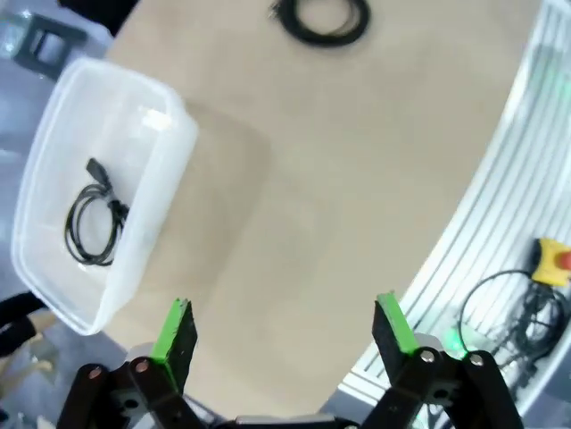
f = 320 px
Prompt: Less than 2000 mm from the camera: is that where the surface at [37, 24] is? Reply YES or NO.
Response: YES

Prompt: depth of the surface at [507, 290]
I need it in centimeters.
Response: Maybe 51.4 cm.

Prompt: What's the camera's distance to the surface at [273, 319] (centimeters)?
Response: The camera is 43.2 cm from the surface at [273, 319].

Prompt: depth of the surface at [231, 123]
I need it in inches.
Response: It's 16.5 in away.

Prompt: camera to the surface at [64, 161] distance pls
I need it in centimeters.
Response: The depth is 40.4 cm.

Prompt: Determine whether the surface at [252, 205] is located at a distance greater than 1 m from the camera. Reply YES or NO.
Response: NO

